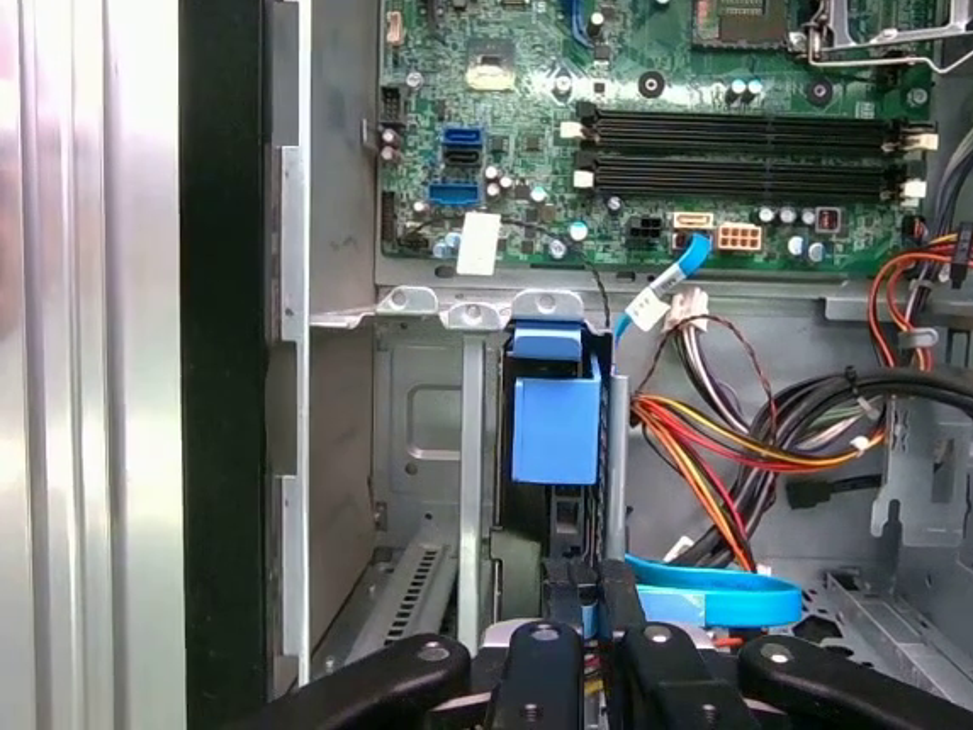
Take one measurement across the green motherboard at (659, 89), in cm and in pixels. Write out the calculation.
Actual span ≈ 24.5 cm
Endpoints: (380, 83), (927, 96)
Span in the image = sqrt((927 - 380)^2 + (96 - 83)^2) = 547 px
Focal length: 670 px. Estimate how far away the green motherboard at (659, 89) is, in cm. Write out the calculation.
Depth = focal length * actual span / span in the image = 670 * 24.5 / 547 = 30.0 cm
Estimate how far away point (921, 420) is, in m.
0.268
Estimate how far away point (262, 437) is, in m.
0.154
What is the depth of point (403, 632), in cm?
23.4
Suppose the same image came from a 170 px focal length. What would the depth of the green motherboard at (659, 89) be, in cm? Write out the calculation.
Depth = focal length * actual span / span in the image = 170 * 24.5 / 547 = 7.6 cm
